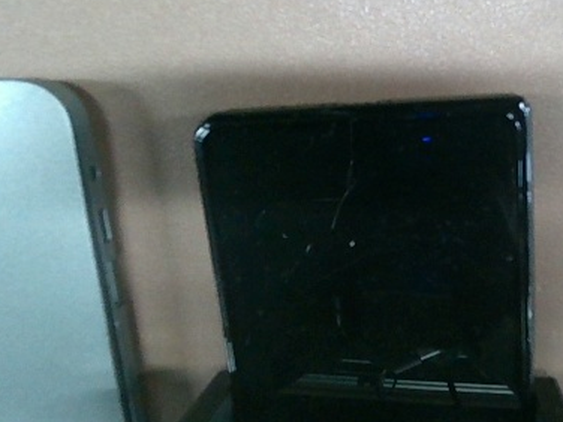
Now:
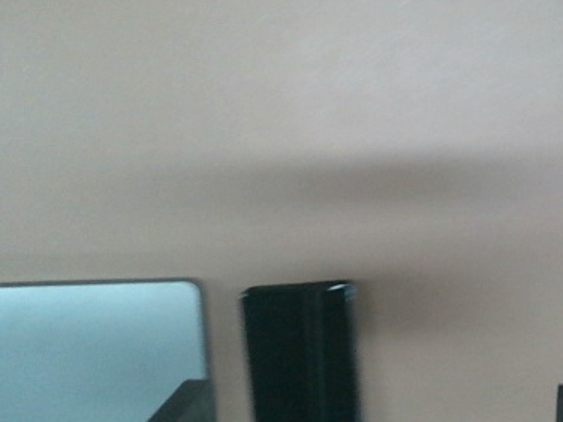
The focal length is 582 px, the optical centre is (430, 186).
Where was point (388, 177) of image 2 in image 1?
out of view
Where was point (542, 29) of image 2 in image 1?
out of view
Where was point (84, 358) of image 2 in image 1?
out of view
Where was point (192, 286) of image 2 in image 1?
[54, 93]
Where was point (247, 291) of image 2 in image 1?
[217, 110]
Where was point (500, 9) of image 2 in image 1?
out of view
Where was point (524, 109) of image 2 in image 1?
out of view
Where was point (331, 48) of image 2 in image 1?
out of view
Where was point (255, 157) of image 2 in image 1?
out of view
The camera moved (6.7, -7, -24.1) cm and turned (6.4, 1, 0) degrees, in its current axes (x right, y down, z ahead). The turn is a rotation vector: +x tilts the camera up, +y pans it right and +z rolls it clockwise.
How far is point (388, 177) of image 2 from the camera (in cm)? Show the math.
In image 1: out of view, so can't triangulate
Depth by eye ~ 37.2 cm
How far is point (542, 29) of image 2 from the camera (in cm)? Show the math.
In image 1: out of view, so can't triangulate
Depth by eye ~ 36.5 cm
